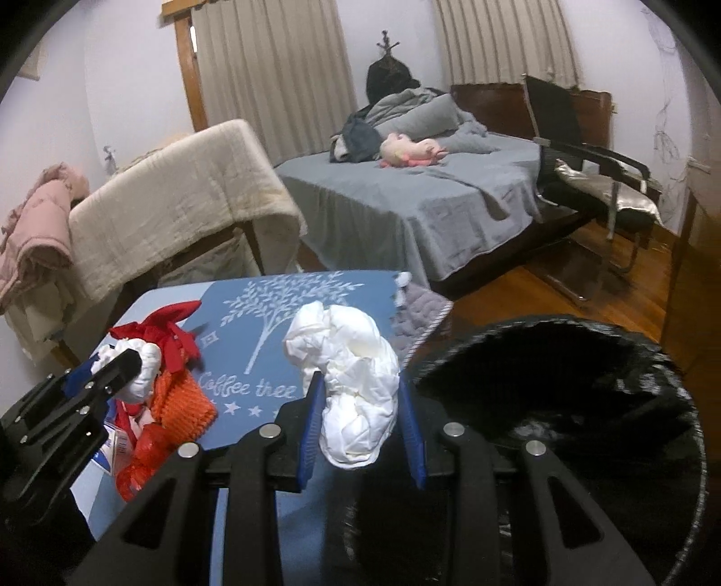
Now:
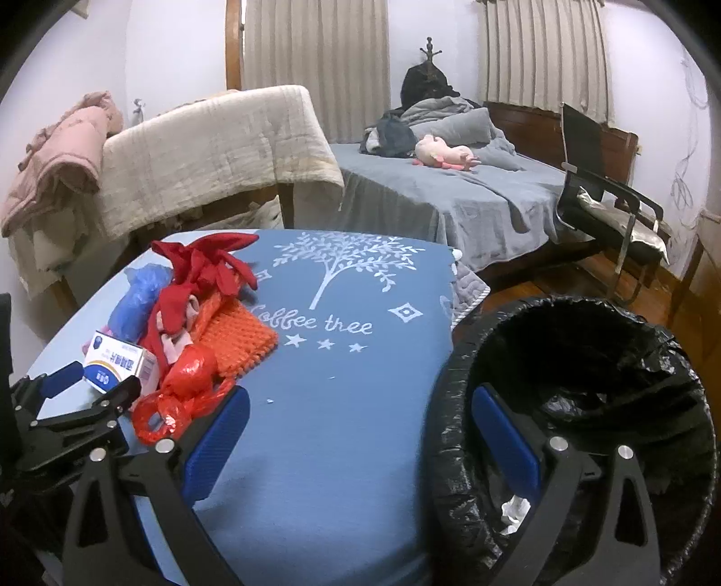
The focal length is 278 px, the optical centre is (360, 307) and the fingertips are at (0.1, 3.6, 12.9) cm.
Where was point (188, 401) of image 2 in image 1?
[153, 469]
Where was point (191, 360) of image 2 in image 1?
[146, 440]
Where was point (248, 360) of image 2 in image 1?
[194, 431]
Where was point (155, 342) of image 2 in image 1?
[124, 422]
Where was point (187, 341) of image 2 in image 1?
[148, 417]
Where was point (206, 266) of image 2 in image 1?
[158, 343]
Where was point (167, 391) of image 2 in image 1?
[137, 463]
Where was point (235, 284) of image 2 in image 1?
[181, 358]
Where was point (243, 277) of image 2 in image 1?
[187, 351]
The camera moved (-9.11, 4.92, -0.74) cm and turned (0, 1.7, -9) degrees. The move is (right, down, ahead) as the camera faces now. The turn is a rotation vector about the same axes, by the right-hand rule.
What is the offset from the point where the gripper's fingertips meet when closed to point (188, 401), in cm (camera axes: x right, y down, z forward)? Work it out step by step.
In image 1: (153, 469)
Lens distortion: too large to triangulate
Depth by eye ≈ 17.1 cm
Right of the camera ≈ -13.0 cm
Down from the camera ≈ 7.1 cm
Offset = (right, down, depth) − fingertips = (-13.0, 7.1, 17.1) − (0.1, 3.6, 12.9) = (-13.1, 3.5, 4.2) cm
Is that point where the fingertips would close? no
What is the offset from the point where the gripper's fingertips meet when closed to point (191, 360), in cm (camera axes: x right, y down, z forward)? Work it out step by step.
In image 1: (146, 440)
Lens distortion: too large to triangulate
Depth by eye ≈ 17.7 cm
Right of the camera ≈ -12.7 cm
Down from the camera ≈ 4.0 cm
Offset = (right, down, depth) − fingertips = (-12.7, 4.0, 17.7) − (0.1, 3.6, 12.9) = (-12.8, 0.4, 4.8) cm
Is that point where the fingertips would close? no
